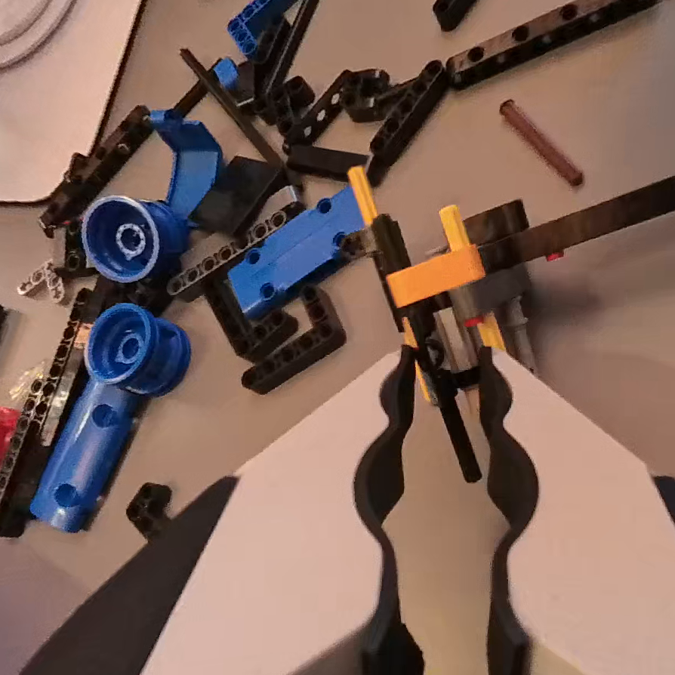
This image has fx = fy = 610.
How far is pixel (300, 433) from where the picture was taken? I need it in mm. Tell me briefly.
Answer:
Pixel (300, 433) sits 106 millimetres from the camera.
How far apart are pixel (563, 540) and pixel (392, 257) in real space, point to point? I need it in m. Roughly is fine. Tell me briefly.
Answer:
The segment joining pixel (563, 540) and pixel (392, 257) has a length of 0.09 metres.
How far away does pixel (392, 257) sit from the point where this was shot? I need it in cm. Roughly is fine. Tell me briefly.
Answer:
In this image, the depth of pixel (392, 257) is roughly 15 centimetres.
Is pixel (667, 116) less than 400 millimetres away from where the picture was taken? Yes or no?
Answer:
yes
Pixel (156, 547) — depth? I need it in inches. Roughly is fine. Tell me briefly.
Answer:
Seen from the camera, pixel (156, 547) lies at a depth of 3 inches.
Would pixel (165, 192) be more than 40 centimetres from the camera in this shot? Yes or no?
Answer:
no
